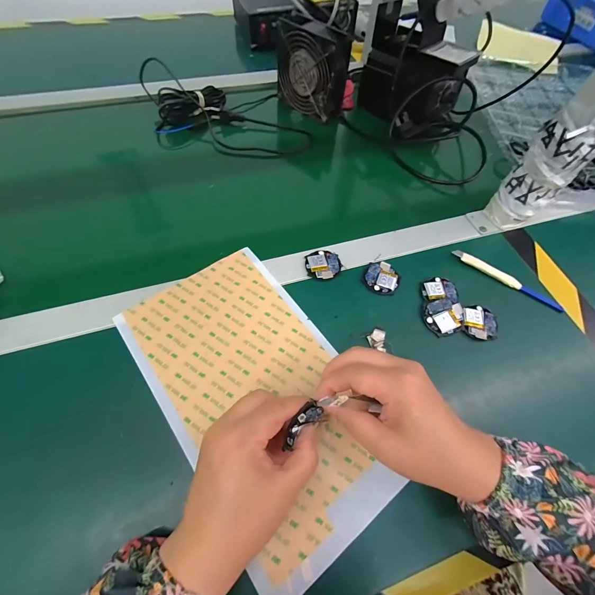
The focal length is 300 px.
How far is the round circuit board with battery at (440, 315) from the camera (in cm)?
34.5
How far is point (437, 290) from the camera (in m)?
0.357
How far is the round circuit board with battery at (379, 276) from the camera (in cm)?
37.0
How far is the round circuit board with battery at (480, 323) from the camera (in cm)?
34.4
